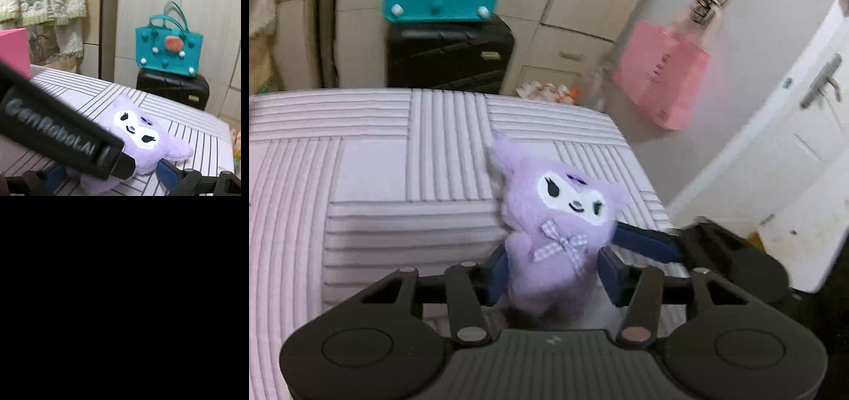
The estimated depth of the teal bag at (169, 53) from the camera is 717 millimeters.
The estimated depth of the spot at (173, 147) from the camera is 162 millimeters.
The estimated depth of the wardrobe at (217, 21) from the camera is 702 millimeters.
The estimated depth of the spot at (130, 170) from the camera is 100 millimeters.
